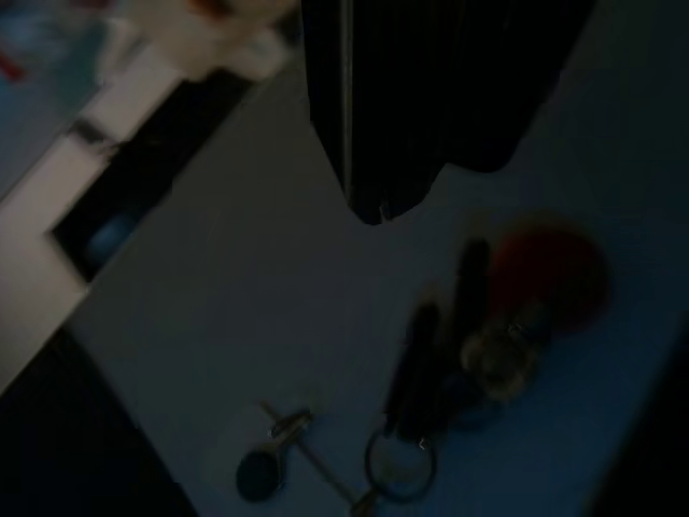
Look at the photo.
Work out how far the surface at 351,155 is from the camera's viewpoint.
approximately 74 mm
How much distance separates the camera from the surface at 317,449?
approximately 190 mm
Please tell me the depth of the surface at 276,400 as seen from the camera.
approximately 206 mm
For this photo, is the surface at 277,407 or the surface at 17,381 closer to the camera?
the surface at 277,407
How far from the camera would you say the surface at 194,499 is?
approximately 215 mm
